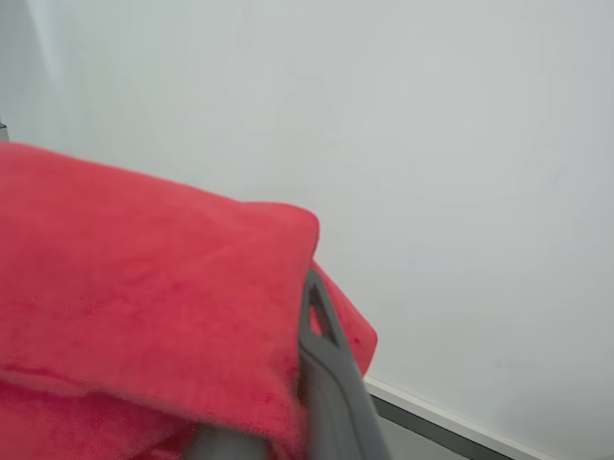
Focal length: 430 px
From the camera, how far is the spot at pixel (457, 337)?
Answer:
628 millimetres.
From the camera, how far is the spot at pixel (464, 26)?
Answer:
512 millimetres.
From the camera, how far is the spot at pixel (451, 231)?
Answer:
595 millimetres.
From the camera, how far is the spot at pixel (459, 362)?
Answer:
628 millimetres.
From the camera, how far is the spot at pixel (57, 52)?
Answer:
724 millimetres.
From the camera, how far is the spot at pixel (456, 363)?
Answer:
633 millimetres.
